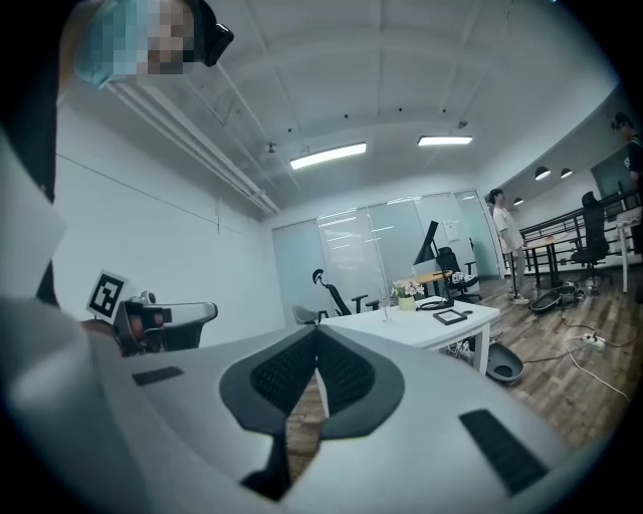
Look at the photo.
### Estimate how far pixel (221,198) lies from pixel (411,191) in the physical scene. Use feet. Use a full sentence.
The distance of pixel (411,191) from pixel (221,198) is about 12.3 feet.

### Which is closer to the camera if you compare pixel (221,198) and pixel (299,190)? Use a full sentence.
Comparing pixel (221,198) and pixel (299,190), the smaller distance from the camera belongs to pixel (221,198).

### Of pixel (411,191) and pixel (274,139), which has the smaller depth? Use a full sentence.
Comparing pixel (411,191) with pixel (274,139), the nearer to the camera is pixel (274,139).

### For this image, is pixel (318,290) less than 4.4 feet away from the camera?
no

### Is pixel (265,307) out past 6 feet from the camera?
yes

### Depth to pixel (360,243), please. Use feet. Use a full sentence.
Pixel (360,243) lies at roughly 9.7 feet from the camera.

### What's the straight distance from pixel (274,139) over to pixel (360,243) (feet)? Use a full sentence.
The direct distance between pixel (274,139) and pixel (360,243) works out to 8.6 feet.

